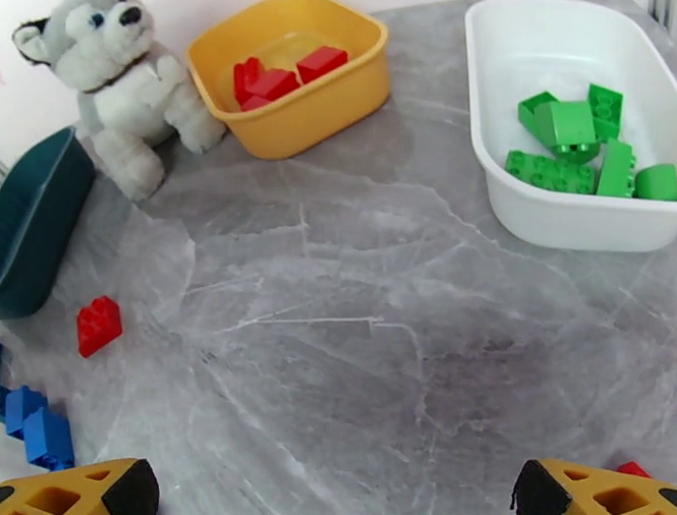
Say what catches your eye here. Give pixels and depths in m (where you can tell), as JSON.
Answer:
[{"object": "plush husky", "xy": [123, 77], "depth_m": 0.323}, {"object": "yellow container", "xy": [322, 108], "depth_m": 0.320}, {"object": "white container", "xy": [546, 47], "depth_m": 0.329}, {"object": "teal container", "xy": [16, 240]}]

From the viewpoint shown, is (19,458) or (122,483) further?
(19,458)

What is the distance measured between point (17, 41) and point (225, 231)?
0.886ft

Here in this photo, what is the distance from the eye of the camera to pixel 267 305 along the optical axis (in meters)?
0.285

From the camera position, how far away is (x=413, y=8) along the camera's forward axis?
457 millimetres

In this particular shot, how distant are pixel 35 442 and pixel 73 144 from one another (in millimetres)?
327

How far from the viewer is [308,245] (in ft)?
0.989

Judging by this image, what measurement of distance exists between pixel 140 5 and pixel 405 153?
262mm

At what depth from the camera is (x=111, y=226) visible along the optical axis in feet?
1.283

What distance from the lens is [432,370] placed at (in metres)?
0.230

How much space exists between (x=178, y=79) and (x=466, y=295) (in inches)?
12.24

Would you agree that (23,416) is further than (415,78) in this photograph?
No

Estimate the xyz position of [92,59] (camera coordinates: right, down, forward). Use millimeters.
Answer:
(-203, -168, 281)

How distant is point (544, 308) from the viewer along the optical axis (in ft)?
0.750

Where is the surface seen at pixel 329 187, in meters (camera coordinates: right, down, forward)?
(-0.007, -0.053, 0.326)

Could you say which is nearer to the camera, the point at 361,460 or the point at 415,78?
the point at 361,460

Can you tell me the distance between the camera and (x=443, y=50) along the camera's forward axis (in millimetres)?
389

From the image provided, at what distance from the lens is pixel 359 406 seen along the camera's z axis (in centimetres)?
23.1
